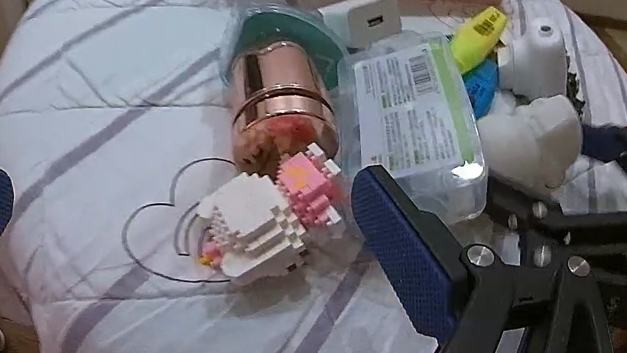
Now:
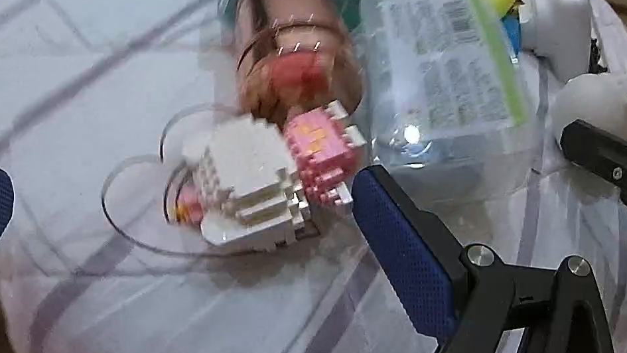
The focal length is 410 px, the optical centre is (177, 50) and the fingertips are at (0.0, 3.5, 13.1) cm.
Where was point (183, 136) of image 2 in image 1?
[190, 182]
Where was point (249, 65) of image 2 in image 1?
[242, 124]
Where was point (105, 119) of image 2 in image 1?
[124, 168]
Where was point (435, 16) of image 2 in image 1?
[401, 72]
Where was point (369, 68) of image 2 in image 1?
[344, 122]
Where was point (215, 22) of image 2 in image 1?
[217, 81]
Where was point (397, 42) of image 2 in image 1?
[366, 98]
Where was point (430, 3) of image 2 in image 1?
[398, 60]
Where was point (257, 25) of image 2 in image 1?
[249, 90]
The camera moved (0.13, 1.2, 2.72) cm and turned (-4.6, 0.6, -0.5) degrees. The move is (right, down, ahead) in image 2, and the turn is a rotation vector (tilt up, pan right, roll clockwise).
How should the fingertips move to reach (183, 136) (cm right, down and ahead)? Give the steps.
Same point in image 1: (190, 182)
Lens distortion: too large to triangulate
Estimated depth ≈ 14.3 cm
Right of the camera = (x - centre x) × depth / focal length = (183 - 177) × 14.3 / 410 = 0.2 cm
Down from the camera = (y - centre y) × depth / focal length = (136 - 50) × 14.3 / 410 = 3.0 cm
Offset = (right, down, depth) - fingertips = (0.2, 3.0, 14.3) - (0.0, 3.5, 13.1) = (0.2, -0.5, 1.2) cm
Would closing now pinch that exact spot? maybe
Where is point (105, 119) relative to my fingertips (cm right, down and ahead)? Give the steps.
Same point in image 1: (124, 168)
Lens distortion: small
With the camera's turn undone = (124, 168) rotated by (4.6, -0.6, 0.5) degrees = (120, 133)
Parallax in x = 120 - 105 = 15 px
Pixels from centre = 120 - 177 = -57 px
Depth = (focal length × move right - pixels from centre × move ahead) / parallax = (410 × 0.13 - (-57) × 2.72) / 15 = (53.3 - (-155.04)) / 15 = 208.34 / 15 = 13.9 cm
Right of the camera = (x - centre x) × depth / focal length = (105 - 177) × 13.9 / 410 = -2.4 cm
Down from the camera = (y - centre y) × depth / focal length = (119 - 50) × 13.9 / 410 = 2.3 cm
Offset = (right, down, depth) - fingertips = (-2.4, 2.3, 13.9) - (0.0, 3.5, 13.1) = (-2.4, -1.2, 0.8) cm
Would closing now pinch that exact spot? maybe
